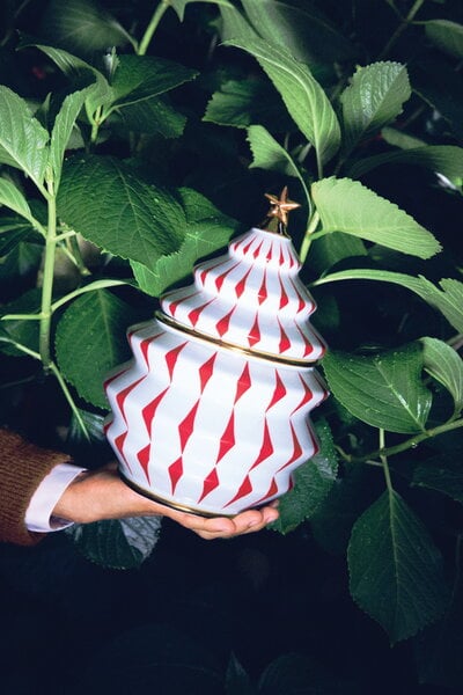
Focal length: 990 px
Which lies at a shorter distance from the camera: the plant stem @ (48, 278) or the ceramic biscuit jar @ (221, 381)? the ceramic biscuit jar
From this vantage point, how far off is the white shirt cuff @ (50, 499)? 102.7 cm
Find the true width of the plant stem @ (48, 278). 0.9 cm
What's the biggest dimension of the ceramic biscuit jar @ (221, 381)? 26.4 cm
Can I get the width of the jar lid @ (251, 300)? 13.2 cm
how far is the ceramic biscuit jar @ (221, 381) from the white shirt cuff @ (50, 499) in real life 32.7 cm
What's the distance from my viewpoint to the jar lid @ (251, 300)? 80.2 cm
